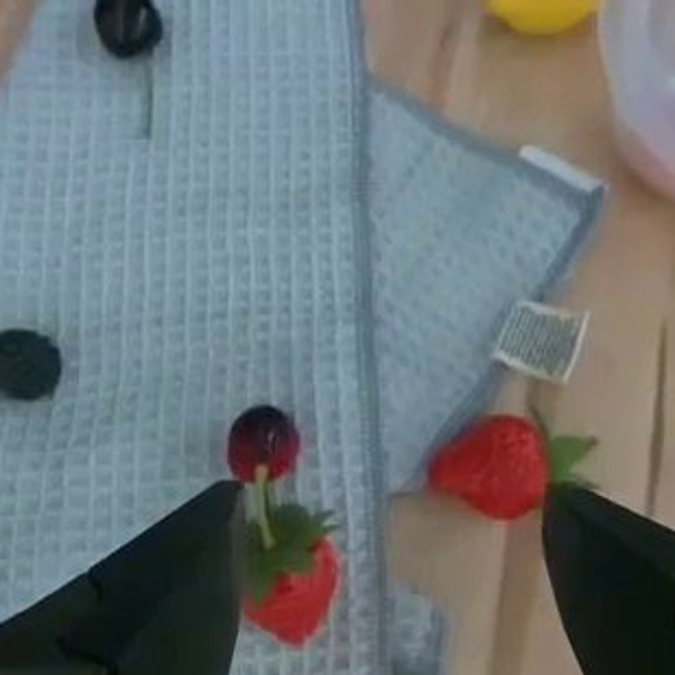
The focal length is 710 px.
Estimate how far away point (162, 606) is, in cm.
6.5
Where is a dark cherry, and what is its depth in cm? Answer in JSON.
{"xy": [263, 440], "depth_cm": 20.7}
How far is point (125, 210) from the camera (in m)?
0.25
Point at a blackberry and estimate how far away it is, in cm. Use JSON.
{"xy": [20, 363], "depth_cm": 21.7}
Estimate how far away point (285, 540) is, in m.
0.20
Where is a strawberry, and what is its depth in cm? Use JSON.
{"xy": [291, 595], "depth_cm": 18.8}
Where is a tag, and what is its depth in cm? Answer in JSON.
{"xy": [538, 339], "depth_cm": 23.5}
